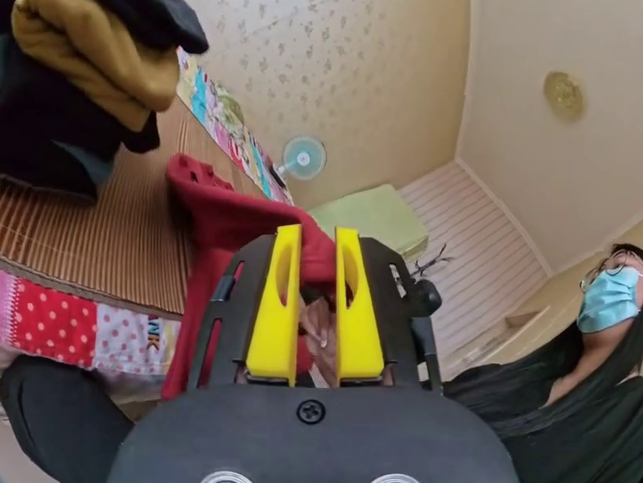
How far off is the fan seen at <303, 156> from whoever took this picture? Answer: About 1.687 meters.
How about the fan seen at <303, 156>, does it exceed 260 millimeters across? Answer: Yep.
